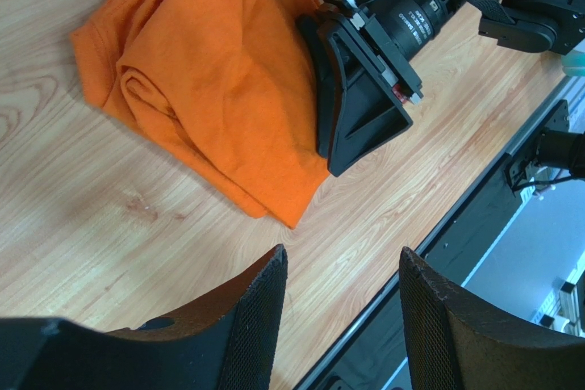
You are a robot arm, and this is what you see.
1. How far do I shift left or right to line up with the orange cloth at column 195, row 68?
11 cm to the left
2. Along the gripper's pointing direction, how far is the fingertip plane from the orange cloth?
17 cm
